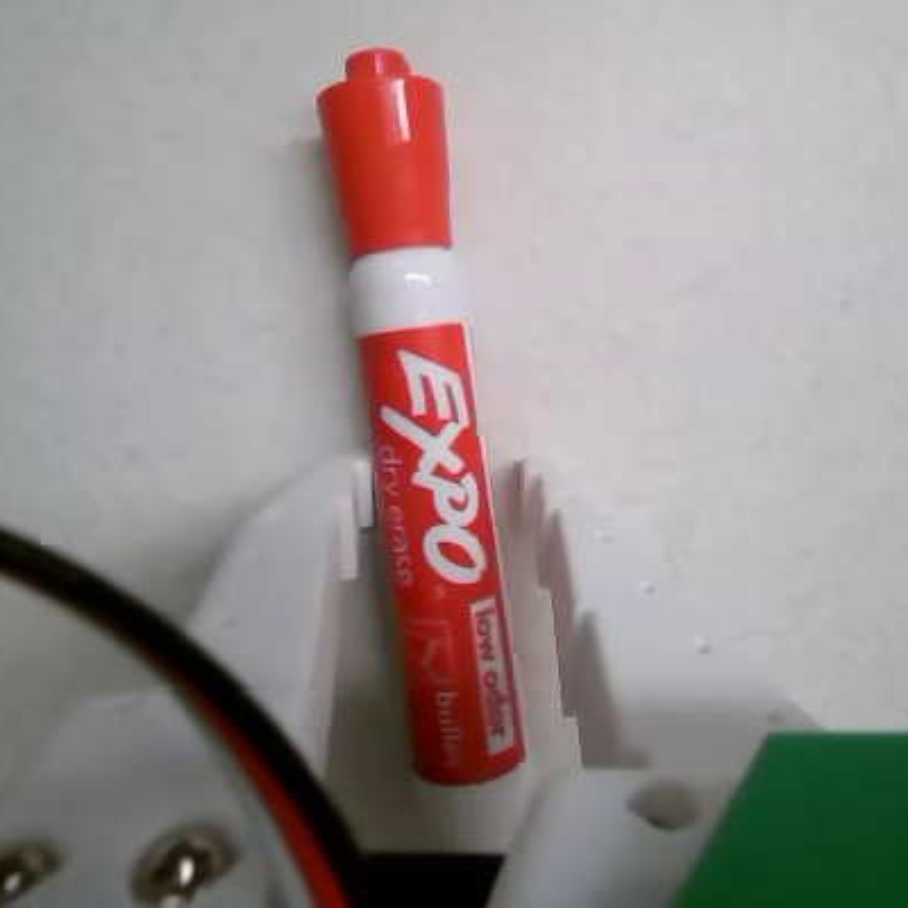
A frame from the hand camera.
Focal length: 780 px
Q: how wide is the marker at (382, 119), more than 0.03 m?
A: no
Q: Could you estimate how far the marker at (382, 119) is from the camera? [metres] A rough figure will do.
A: About 0.12 m from the camera.
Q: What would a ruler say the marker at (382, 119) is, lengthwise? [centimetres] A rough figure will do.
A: Roughly 11 cm.
